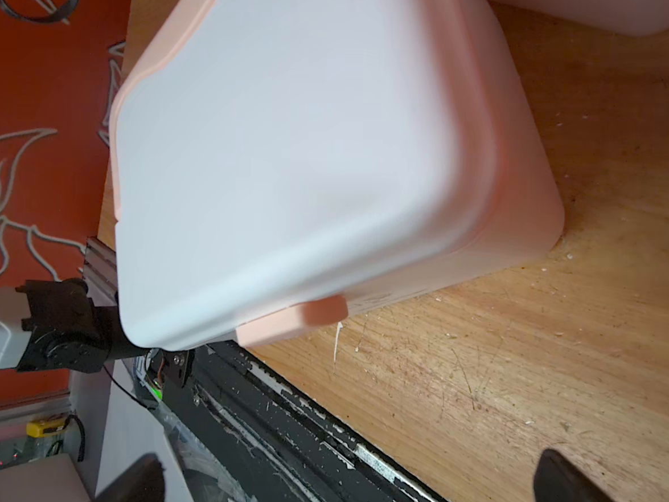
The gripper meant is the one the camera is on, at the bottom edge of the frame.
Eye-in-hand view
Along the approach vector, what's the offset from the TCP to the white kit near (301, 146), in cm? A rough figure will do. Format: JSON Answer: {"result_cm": 6}
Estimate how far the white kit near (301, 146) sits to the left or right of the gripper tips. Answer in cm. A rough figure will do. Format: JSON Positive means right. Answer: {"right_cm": -2}
